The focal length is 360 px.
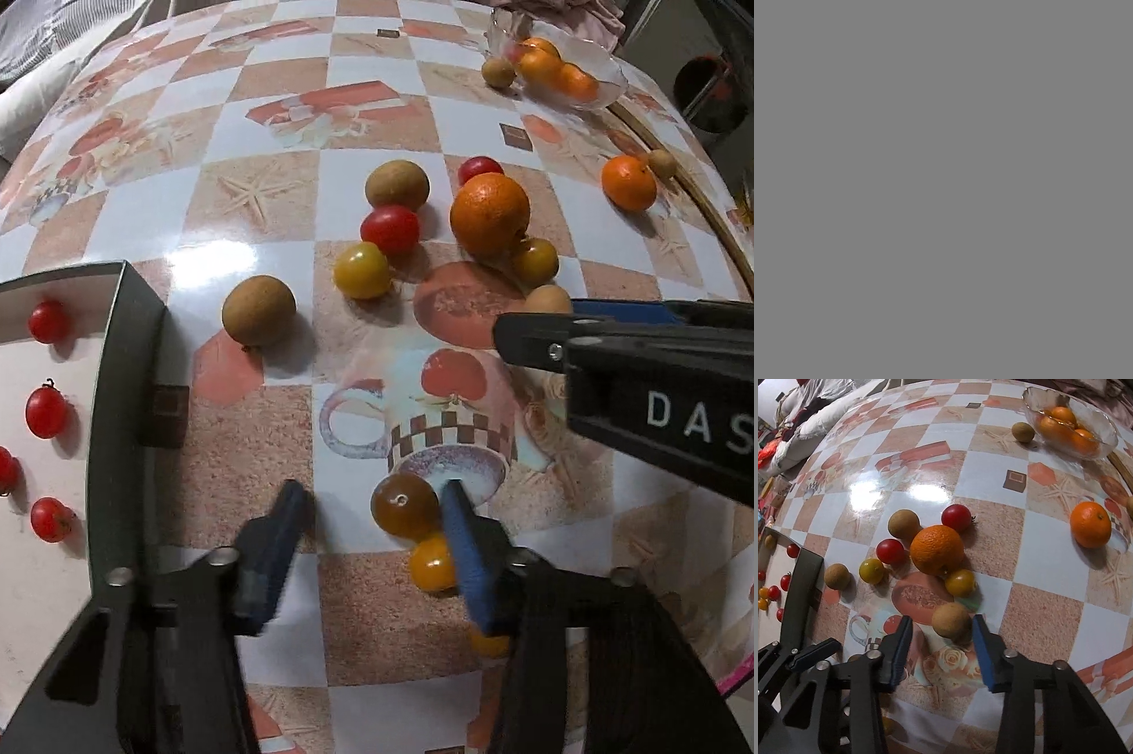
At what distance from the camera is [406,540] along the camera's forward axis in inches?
4.79

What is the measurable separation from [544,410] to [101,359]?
0.546 feet

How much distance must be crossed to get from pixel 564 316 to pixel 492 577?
0.242ft

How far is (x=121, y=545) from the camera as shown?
0.094 meters

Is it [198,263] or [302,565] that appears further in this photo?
[198,263]

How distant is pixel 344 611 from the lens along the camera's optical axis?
0.371ft

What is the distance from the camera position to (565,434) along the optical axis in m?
0.136

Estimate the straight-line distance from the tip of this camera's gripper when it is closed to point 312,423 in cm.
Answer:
3.3

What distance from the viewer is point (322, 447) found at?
12.7cm

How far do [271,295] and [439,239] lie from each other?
81 mm

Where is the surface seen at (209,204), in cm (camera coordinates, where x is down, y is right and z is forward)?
(-8.6, -8.2, 14.9)

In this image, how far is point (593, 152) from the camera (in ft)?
0.609

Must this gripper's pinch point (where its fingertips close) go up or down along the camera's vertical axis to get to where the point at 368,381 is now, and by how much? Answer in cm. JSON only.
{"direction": "up", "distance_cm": 4.0}

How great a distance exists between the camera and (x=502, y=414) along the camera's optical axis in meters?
0.135

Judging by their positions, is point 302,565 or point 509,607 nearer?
point 509,607

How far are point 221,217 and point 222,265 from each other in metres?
0.029

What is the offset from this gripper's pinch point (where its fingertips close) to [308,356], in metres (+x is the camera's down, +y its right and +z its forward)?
(-0.049, -0.024, 0.006)

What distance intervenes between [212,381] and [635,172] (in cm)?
25.4

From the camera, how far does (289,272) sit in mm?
142

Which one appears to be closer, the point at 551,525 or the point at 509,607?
the point at 509,607

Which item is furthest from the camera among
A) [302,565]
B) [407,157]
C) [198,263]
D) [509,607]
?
[407,157]

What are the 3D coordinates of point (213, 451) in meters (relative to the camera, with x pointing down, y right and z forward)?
(0.028, -0.062, 0.123)

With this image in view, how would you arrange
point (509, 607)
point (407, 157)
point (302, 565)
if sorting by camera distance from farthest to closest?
point (407, 157), point (302, 565), point (509, 607)

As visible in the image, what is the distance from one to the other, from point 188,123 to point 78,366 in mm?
164

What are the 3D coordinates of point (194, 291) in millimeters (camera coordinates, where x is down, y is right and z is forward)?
(-38, -78, 138)

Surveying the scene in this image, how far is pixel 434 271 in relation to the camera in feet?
0.484

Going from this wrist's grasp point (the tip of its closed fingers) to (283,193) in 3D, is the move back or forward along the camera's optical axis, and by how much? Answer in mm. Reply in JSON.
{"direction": "forward", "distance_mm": 24}
